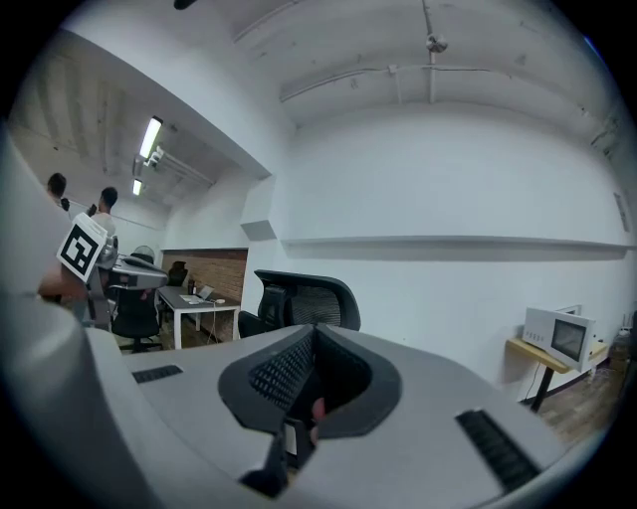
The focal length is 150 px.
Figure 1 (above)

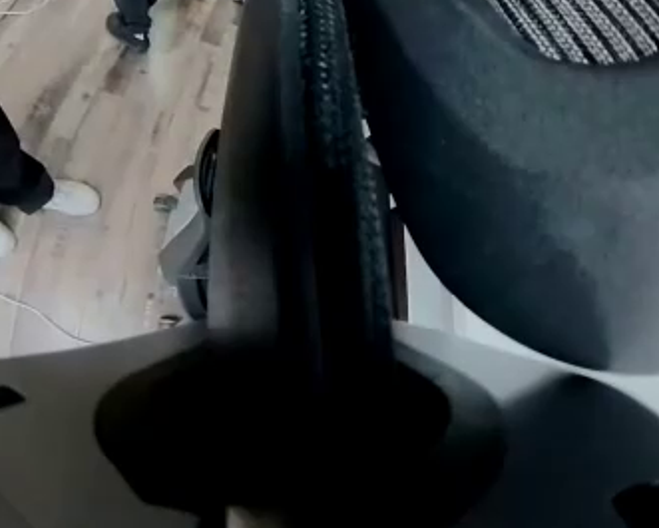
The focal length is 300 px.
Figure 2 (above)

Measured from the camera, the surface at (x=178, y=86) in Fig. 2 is 1.2 m away.
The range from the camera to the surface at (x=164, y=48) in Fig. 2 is 1.2 m.
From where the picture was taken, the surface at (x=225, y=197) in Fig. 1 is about 2.8 m away.
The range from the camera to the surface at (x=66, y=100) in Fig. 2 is 0.9 m.
